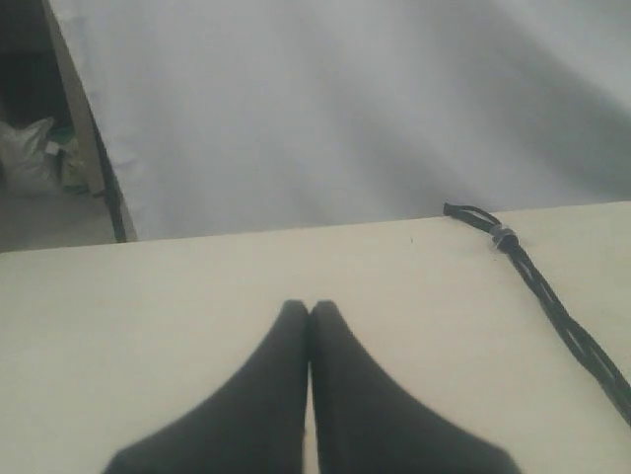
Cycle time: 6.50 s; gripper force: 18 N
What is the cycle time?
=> 6.50 s
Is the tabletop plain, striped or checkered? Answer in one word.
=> Plain
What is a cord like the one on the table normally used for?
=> It is normally used for tying, fastening or hanging things.
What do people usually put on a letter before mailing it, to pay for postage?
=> A stamp
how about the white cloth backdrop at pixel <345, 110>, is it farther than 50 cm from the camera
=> yes
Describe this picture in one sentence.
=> A dark braided cord lies on a pale tabletop in front of a hanging white sheet, with dark gripper fingers at the bottom and some bags in the background on the left.
